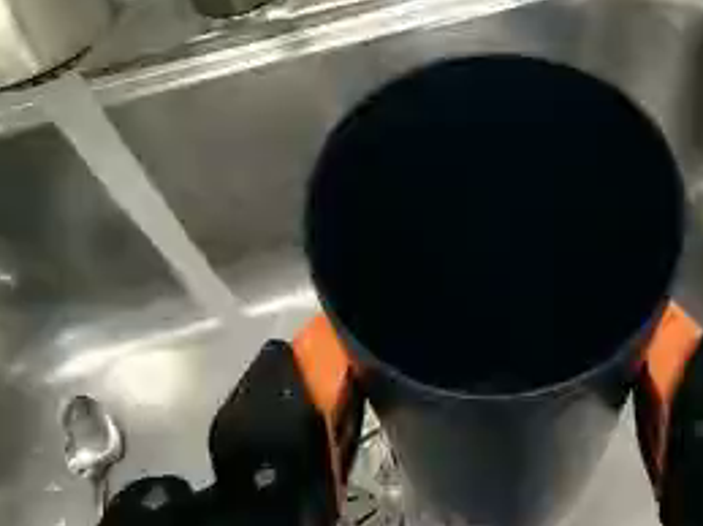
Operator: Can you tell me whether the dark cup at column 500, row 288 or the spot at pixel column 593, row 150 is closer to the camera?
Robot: The spot at pixel column 593, row 150
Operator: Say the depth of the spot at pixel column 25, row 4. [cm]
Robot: 15.3 centimetres
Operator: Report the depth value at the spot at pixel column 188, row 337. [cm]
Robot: 53.9 centimetres
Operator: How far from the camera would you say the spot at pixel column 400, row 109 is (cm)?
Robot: 15.6 centimetres
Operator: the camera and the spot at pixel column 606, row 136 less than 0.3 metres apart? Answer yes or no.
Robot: Yes
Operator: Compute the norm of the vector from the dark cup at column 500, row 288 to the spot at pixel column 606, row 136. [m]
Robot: 0.073 metres
